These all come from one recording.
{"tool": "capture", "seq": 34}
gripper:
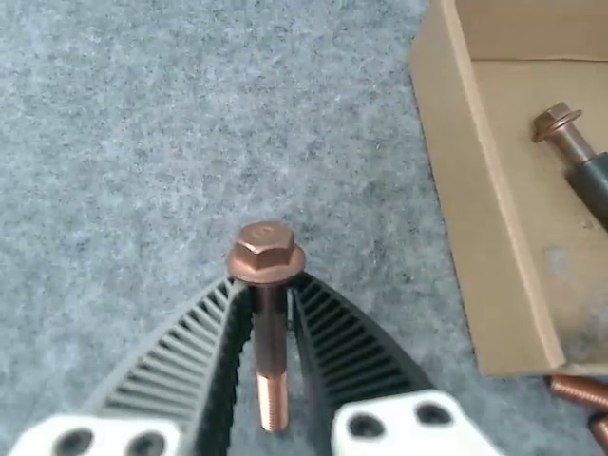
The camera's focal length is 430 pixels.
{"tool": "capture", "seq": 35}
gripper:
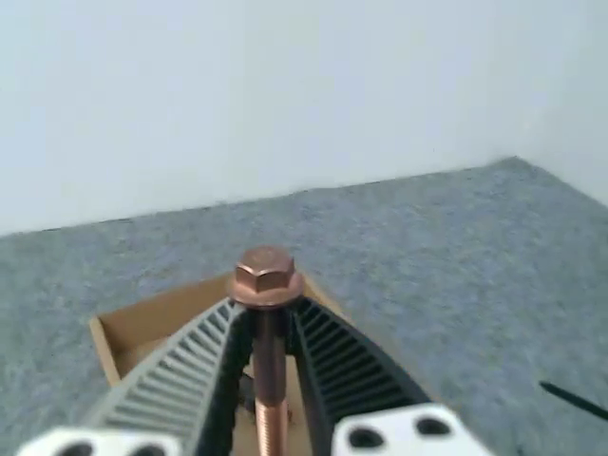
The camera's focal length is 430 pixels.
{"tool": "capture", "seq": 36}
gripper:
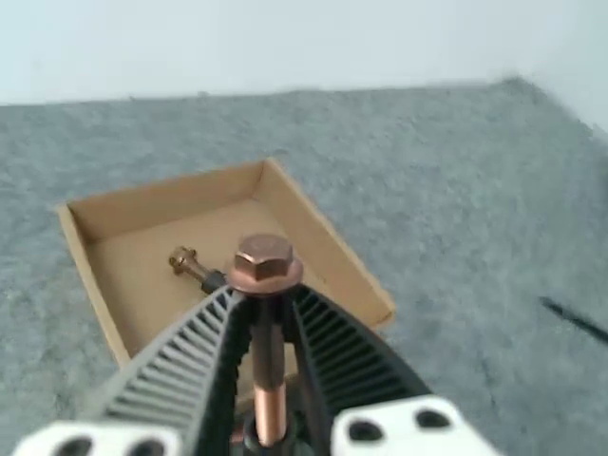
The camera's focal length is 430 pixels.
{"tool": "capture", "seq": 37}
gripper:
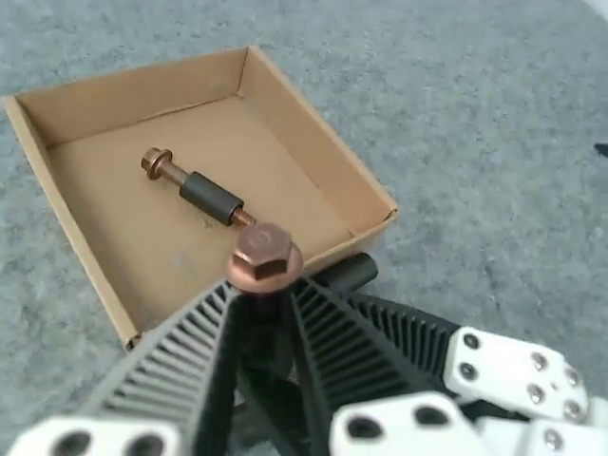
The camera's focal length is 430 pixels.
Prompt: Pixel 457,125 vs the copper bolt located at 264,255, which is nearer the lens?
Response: the copper bolt located at 264,255

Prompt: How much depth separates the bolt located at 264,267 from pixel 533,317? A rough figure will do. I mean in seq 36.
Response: around 20 cm

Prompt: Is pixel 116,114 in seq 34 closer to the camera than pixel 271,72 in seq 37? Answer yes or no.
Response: yes

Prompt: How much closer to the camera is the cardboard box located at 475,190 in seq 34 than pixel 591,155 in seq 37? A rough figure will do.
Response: 17 cm

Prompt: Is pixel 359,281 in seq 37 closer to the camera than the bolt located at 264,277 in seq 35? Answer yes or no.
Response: no

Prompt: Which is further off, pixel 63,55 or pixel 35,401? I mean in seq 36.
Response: pixel 63,55

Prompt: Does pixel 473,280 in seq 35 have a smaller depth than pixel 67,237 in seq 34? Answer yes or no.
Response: no

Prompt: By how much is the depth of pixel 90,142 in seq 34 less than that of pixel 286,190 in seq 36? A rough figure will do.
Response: 11 cm

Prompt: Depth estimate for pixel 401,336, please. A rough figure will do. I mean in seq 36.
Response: around 28 cm

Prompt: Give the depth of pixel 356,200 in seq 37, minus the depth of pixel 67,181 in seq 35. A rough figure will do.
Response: -14 cm

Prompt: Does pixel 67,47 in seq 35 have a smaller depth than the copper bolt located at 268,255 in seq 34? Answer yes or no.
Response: no

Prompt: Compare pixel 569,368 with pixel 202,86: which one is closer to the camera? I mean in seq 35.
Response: pixel 569,368

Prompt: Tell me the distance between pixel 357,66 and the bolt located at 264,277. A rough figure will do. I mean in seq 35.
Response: around 39 cm

